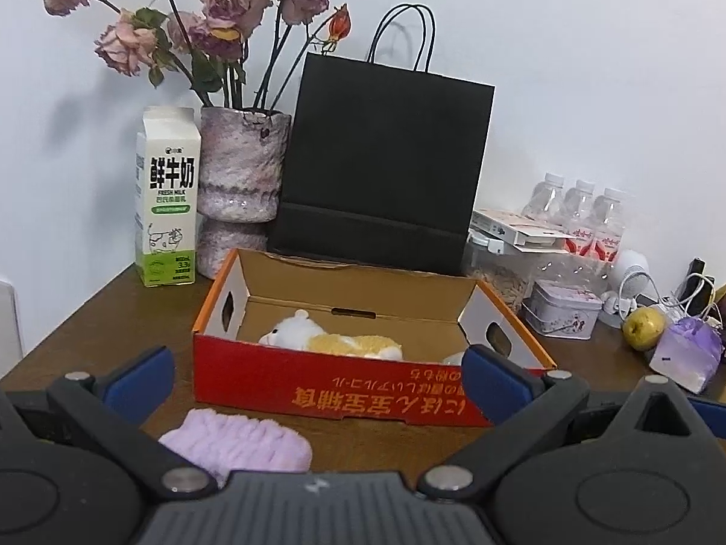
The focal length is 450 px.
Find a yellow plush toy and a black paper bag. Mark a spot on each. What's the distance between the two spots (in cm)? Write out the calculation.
Yellow plush toy: pixel (298, 332), depth ≈ 41.6 cm
Black paper bag: pixel (382, 163), depth ≈ 57.0 cm
Difference across the image ≈ 20.9 cm
Depth difference = 57.0 − 41.6 = 15.4 cm
Distance = √(difference across the image² + depth difference²) = √(20.9² + 15.4²) = 26.0 cm
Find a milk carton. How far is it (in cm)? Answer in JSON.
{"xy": [168, 141], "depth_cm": 52.4}
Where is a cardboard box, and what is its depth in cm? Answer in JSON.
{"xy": [436, 315], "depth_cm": 58.9}
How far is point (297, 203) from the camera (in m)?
0.59
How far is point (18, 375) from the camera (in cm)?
33.7
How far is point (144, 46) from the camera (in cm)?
44.7
